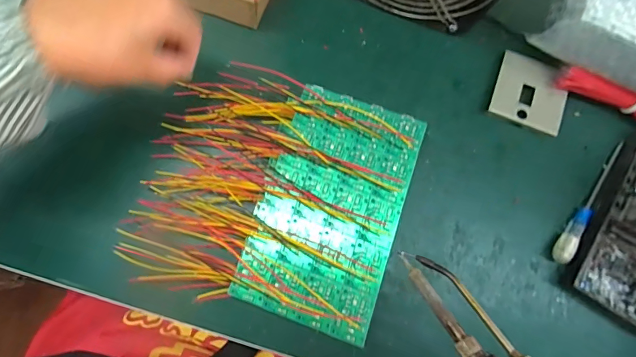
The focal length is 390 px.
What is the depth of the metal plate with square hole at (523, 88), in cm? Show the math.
Edge pixels: (495, 81), (565, 106)
Physical size across the view ~ 6.8 cm
Apparent size = sqrt((565 - 495)**2 + (106 - 81)**2) = 74 px
Depth = focal length * physical size / apparent size = 390 * 6.8 / 74 = 35.8 cm
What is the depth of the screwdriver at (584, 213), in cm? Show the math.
Edge pixels: (620, 142), (558, 263)
Physical size across the view ~ 11.7 cm
Apparent size = sqrt((620 - 558)**2 + (263 - 142)**2) = 136 px
Depth = focal length * physical size / apparent size = 390 * 11.7 / 136 = 33.6 cm
